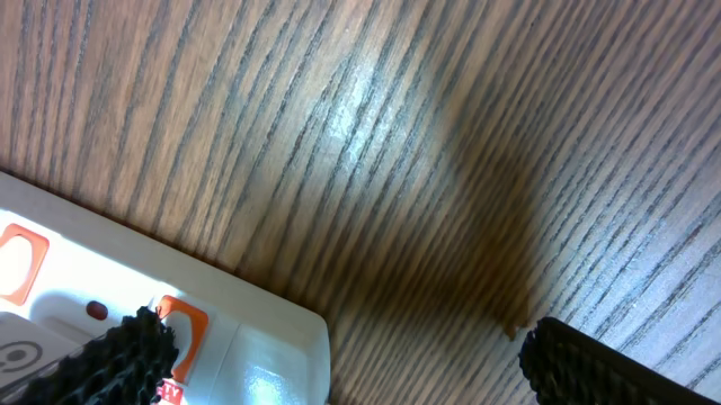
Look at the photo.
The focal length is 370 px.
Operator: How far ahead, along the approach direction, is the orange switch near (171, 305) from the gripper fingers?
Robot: 0.9 cm.
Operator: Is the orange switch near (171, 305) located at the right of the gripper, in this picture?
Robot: No.
